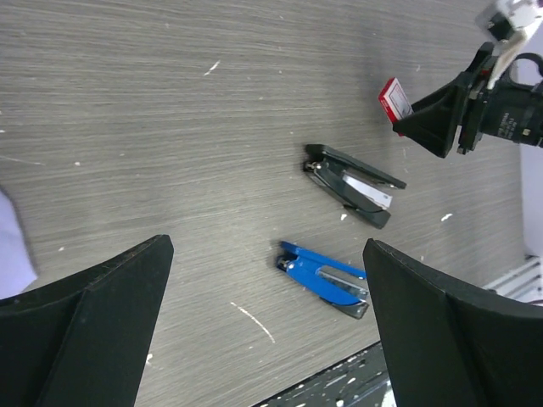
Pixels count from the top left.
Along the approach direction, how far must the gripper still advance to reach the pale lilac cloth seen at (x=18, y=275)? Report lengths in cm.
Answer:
Close to 3.6 centimetres.
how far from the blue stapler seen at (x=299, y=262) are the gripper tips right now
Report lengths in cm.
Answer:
23.0 centimetres, roughly.
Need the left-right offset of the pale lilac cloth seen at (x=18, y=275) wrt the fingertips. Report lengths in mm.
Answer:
For the pale lilac cloth seen at (x=18, y=275): 193 millimetres to the left.
